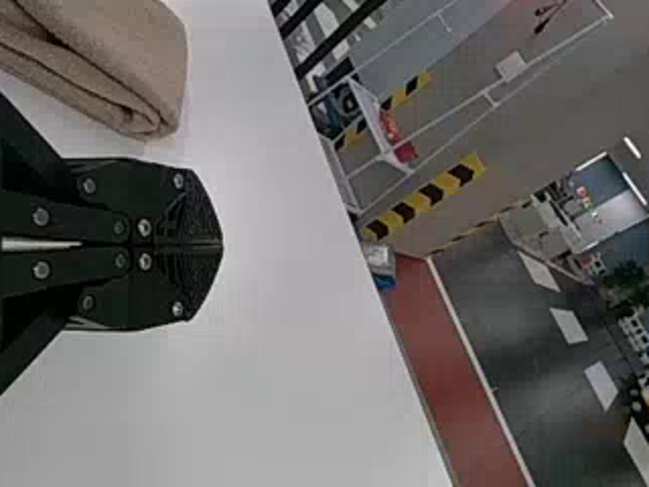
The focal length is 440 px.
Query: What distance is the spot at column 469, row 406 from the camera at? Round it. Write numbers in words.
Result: Eight feet.
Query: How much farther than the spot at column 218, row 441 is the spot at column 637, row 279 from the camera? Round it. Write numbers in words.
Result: Thirty-six feet.
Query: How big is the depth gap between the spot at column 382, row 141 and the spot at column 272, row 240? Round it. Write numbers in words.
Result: Six feet.
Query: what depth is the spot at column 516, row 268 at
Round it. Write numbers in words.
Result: Nineteen feet.
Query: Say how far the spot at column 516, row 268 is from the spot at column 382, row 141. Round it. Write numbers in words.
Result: Fourteen feet.
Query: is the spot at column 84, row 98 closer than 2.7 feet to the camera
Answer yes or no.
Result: Yes.
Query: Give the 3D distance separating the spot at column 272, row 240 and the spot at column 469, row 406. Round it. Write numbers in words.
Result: Eight feet.
